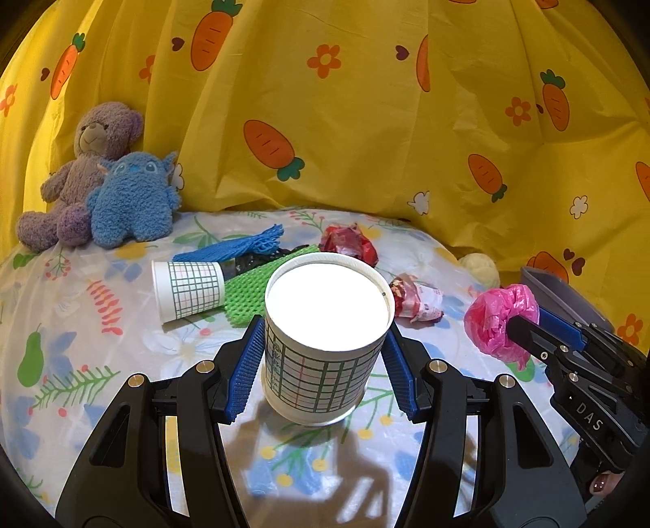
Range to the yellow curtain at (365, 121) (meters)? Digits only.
0.415
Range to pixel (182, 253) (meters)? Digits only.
0.330
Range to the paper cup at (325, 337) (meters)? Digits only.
0.082
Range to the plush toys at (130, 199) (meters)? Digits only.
0.324
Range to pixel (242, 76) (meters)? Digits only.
0.344
